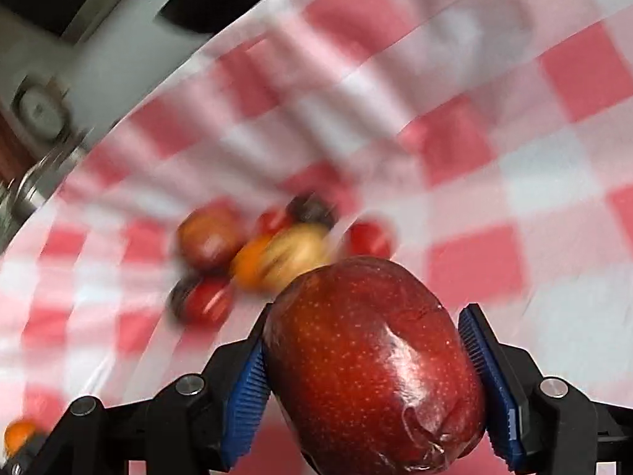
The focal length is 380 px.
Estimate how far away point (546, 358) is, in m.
0.143
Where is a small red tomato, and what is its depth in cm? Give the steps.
Pixel: (368, 238)
Edges: (345, 236), (394, 240)
Apparent size = √((394 - 345)² + (240 - 236)²) = 49 px
Real size ≈ 3.0 cm
Distance from the camera = focal length · real size / apparent size = 380 · 3.0 / 49 = 23.3 cm
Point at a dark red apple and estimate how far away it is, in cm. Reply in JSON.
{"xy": [378, 389], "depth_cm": 7.3}
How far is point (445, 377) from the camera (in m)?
0.076
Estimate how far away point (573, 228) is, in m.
0.185
